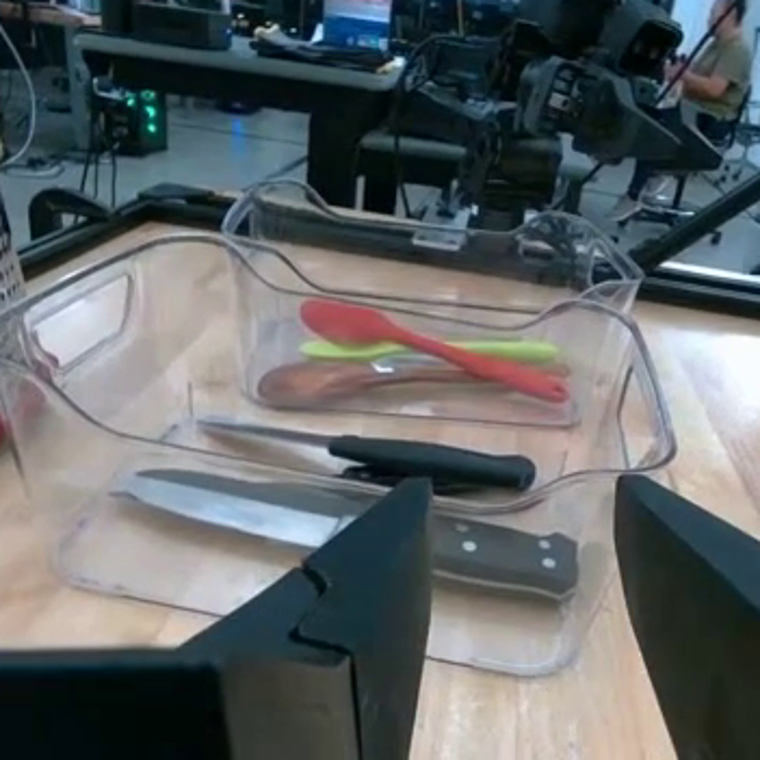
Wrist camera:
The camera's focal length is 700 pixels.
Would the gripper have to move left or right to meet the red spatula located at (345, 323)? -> left
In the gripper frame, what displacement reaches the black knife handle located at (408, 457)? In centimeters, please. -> left by 3.4 cm, down by 10.4 cm, forward by 22.3 cm
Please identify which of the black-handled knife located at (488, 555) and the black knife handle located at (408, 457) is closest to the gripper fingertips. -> the black-handled knife
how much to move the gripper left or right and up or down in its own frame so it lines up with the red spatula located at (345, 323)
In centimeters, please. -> left by 8.9 cm, down by 7.9 cm
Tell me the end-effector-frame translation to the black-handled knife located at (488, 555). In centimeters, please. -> right by 0.4 cm, down by 12.3 cm, forward by 16.7 cm
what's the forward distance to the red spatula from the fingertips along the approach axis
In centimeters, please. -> 38.8 cm
